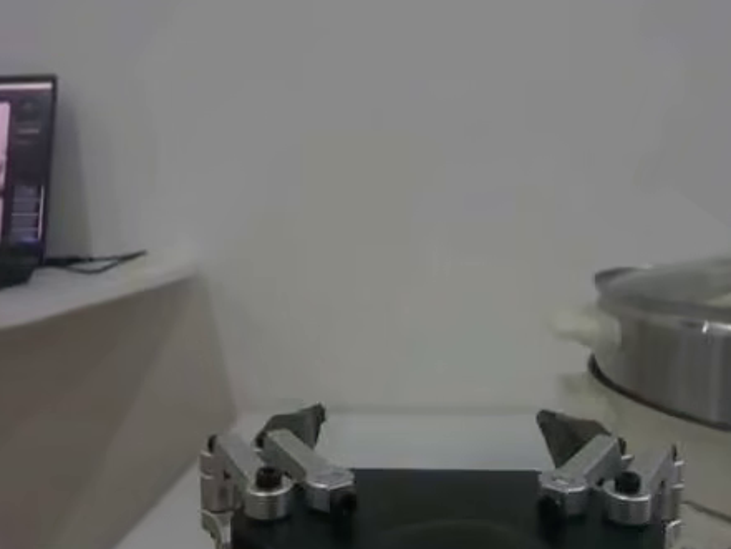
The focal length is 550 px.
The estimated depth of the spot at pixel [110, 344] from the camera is 80 centimetres.
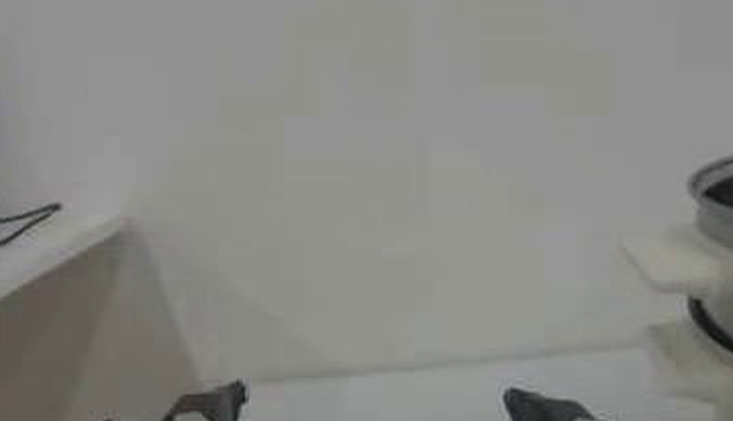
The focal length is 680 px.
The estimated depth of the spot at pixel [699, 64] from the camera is 65 centimetres.
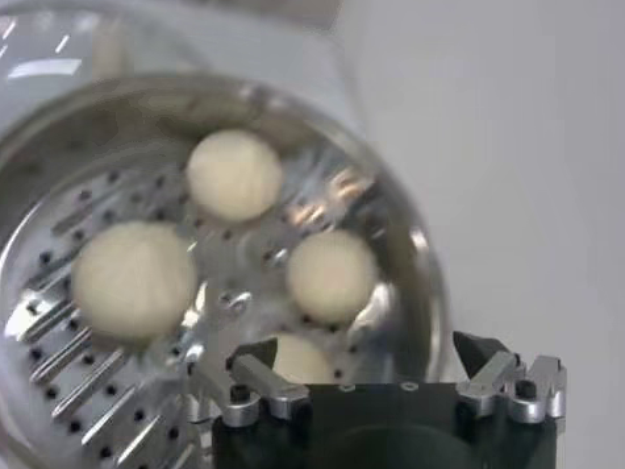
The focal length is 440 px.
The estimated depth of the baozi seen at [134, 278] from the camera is 28 centimetres.
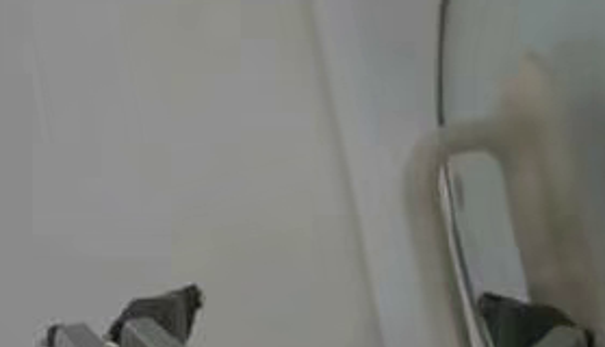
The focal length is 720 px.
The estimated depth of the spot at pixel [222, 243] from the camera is 57 centimetres.
